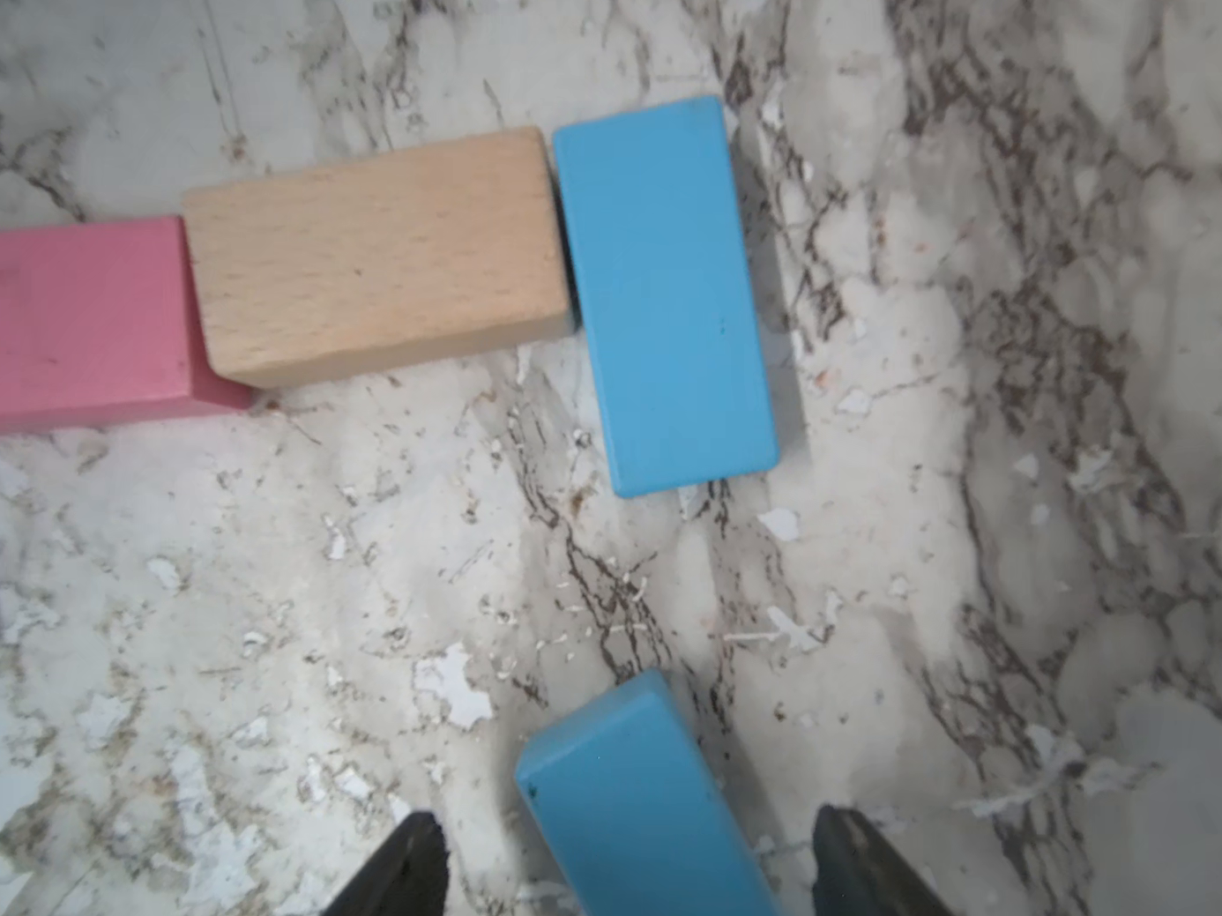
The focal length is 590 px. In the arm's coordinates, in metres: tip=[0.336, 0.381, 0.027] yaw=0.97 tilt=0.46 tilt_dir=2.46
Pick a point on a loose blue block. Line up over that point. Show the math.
Loose blue block: pixel (655, 847)
Where the gripper would land: (619, 835)
Error right in the picture ≈ 0.006 m
Error up in the picture ≈ -0.002 m
Picture right, in the arm's axes = (cos(yaw), sin(yaw)) = (cos(0.97), sin(0.97)) = (0.565, 0.825)
Picture up, in the arm's axes = (-sin(yaw), cos(yaw)) = (-0.825, 0.565)
Move = error right * picture right + error up * picture up = 0.006 * (0.565, 0.825) + (-0.002) * (-0.825, 0.565) = (0.005, 0.004) m
New position = tip + move = (0.336, 0.381) + (0.005, 0.004) = (0.341, 0.385) m
Distance to move = sqrt(0.005^2 + 0.004^2) = 0.006 m
Lined up already (within 0.02 m)? 0.006 < 0.02, so yes
